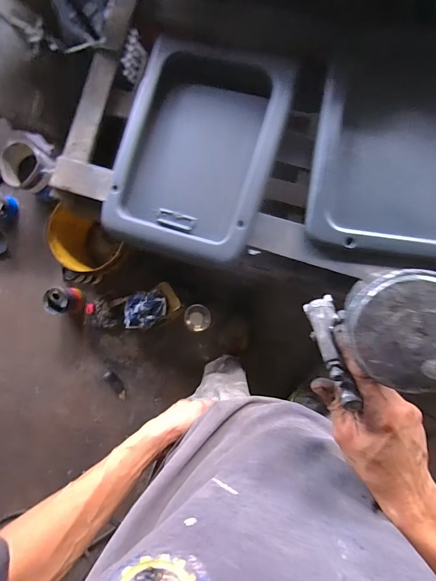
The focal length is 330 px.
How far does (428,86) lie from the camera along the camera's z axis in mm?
610

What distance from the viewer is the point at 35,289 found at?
1.40 m

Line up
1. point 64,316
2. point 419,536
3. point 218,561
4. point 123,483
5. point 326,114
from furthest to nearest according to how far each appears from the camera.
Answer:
point 64,316 → point 326,114 → point 123,483 → point 419,536 → point 218,561

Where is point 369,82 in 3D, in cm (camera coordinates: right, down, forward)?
(28.6, -39.3, 62.0)

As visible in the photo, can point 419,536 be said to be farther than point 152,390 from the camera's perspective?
No

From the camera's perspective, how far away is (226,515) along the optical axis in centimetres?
23.2

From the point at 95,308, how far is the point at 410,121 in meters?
1.17

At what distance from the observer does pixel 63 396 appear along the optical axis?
132.4 cm

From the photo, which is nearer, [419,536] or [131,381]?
[419,536]

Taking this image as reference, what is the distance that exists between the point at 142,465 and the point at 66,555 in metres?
0.11

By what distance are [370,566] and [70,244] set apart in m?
1.18

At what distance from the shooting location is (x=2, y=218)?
1.35 m

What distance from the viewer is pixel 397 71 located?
2.057ft

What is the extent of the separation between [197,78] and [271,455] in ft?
2.15

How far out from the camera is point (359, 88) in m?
0.62

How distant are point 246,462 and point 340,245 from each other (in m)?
0.42

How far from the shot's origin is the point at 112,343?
132.3 centimetres

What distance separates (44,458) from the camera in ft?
4.18

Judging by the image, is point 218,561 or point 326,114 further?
point 326,114

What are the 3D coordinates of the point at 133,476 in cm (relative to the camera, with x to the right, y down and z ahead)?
(-10.2, 22.3, 39.6)

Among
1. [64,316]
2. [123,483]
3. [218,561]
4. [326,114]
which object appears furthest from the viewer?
[64,316]

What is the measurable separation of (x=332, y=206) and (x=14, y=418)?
4.521 ft

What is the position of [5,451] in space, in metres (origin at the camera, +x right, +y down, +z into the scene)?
(-0.819, 0.621, 1.270)
